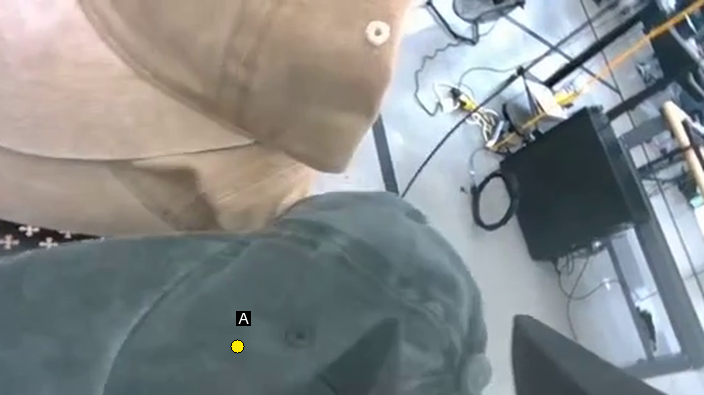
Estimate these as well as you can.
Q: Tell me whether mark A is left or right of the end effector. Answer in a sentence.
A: I'd say left.
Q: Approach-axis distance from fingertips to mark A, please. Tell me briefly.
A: Estimated 2.8 cm.
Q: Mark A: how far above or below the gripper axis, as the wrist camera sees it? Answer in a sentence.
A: Nudge it 2.0 cm down.
